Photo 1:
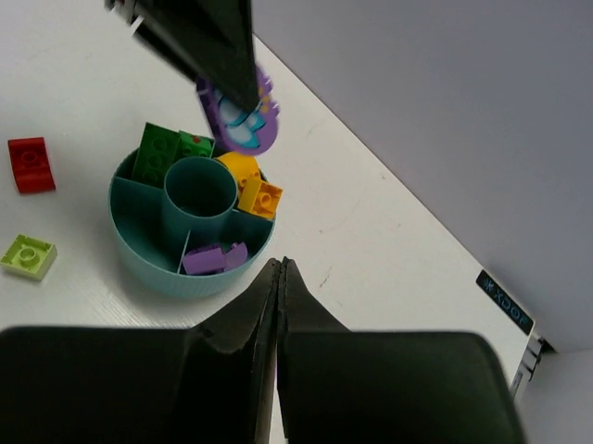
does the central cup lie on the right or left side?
Left

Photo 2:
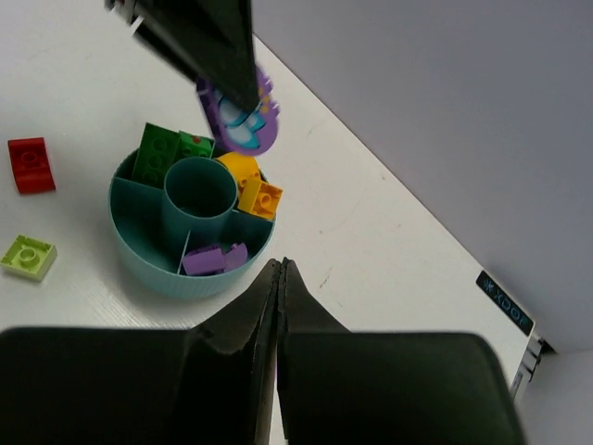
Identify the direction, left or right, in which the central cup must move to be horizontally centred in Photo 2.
Right

